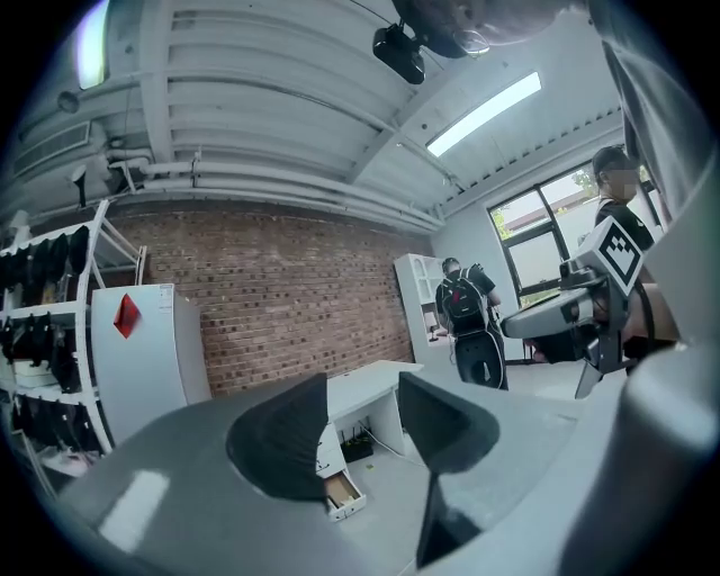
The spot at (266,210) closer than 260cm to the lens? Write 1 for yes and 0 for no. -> 1
